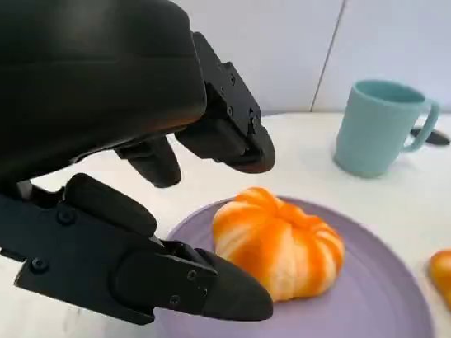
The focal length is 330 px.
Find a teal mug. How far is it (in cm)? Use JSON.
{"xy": [383, 109], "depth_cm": 34.7}
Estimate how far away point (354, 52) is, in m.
0.485
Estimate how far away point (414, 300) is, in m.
0.235
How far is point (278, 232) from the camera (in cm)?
24.2
